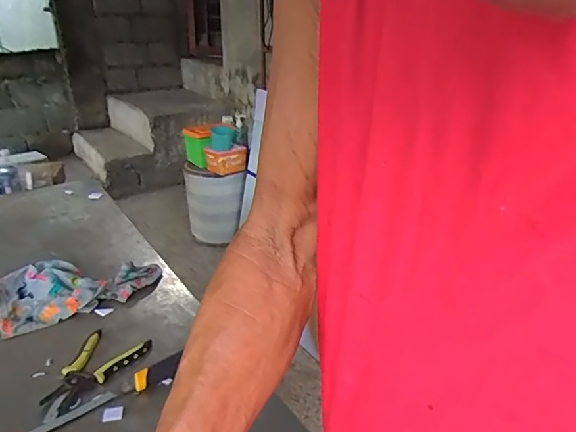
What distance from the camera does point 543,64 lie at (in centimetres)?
14.9

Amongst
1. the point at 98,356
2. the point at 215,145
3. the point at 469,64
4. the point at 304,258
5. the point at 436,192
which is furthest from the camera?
the point at 215,145

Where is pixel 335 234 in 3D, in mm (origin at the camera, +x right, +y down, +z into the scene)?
(29, 11, 290)

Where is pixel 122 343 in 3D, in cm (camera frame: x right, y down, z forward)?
(-27.3, 21.1, 77.5)

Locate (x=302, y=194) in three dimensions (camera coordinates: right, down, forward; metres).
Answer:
(0.010, -0.015, 0.331)

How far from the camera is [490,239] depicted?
18.7cm

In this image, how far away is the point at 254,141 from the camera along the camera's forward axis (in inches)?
100.83

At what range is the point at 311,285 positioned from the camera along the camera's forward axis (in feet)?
1.219

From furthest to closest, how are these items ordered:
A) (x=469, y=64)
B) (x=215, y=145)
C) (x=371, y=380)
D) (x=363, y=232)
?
(x=215, y=145) > (x=371, y=380) > (x=363, y=232) > (x=469, y=64)

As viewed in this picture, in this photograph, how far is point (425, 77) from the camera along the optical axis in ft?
0.647

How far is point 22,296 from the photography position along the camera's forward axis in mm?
893

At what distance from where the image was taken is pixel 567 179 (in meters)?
0.157

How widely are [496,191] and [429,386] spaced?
11.7 centimetres

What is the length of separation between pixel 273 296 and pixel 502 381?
0.177 metres

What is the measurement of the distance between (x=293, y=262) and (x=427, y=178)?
0.170 metres

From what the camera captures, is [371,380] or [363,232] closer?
[363,232]

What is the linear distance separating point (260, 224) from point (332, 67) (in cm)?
14.2

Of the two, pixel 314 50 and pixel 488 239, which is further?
pixel 314 50

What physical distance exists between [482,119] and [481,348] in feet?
0.338

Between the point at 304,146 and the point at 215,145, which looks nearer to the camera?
the point at 304,146

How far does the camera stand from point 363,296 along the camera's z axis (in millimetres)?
271

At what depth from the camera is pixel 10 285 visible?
89.9cm

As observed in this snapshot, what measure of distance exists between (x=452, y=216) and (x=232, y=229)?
266.8 centimetres
